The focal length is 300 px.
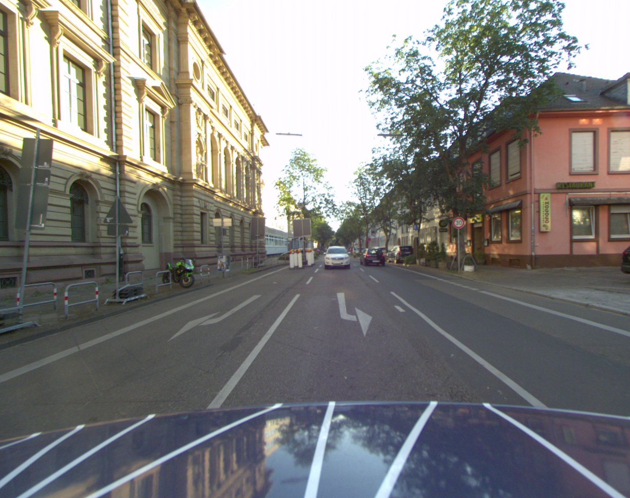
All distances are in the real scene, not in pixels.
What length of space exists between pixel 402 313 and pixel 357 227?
48.6m

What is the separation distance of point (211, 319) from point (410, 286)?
25.8 feet

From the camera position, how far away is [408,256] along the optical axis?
1014 inches

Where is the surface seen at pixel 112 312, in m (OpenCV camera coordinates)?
(-5.41, 1.70, 8.38)

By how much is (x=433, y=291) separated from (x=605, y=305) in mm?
4585

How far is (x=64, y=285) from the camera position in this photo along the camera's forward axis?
11.6m

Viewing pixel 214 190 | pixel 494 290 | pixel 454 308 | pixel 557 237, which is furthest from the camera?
pixel 214 190

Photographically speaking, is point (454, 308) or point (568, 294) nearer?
point (454, 308)

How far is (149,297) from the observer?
10867 millimetres

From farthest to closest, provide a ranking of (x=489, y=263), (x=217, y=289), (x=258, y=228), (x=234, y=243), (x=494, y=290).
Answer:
(x=234, y=243) > (x=258, y=228) > (x=489, y=263) > (x=217, y=289) > (x=494, y=290)

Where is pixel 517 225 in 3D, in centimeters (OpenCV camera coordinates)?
(1186, -136, 1686)

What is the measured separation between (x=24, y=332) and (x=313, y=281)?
33.9ft

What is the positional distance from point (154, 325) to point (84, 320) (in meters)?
1.92

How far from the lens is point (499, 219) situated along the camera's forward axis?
19.0 meters

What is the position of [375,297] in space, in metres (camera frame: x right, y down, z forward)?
(2.04, 1.58, 9.81)

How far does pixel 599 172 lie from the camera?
15018mm

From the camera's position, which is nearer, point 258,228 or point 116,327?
point 116,327

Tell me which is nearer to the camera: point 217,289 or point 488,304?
point 488,304

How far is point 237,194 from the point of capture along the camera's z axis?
3105cm

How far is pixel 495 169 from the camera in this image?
1874 centimetres

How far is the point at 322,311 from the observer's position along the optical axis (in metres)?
7.78

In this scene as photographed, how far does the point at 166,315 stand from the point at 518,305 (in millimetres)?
9508

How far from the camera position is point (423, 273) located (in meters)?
18.2
